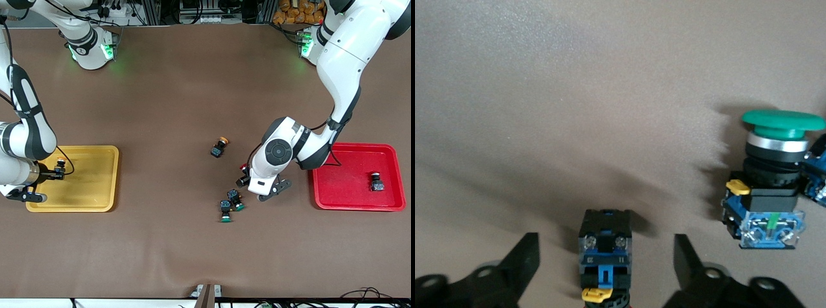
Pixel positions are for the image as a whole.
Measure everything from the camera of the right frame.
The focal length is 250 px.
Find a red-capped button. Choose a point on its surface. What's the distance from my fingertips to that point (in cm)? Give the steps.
Where the fingertips would meet: at (607, 250), depth ~ 16.4 cm
Red-capped button: at (605, 257), depth ~ 13.7 cm
Ahead = object depth - fingertip depth = 13.7 - 16.4 = -2.7 cm
Right of the fingertips ~ 0.1 cm
Down from the fingertips ~ -0.7 cm
Distance = sqrt(ahead**2 + right**2 + down**2) = sqrt((-2.7)**2 + 0.1**2 + (-0.7)**2) = 2.8 cm
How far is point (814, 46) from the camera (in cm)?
14.4
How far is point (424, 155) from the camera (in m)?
0.16
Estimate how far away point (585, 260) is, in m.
0.14
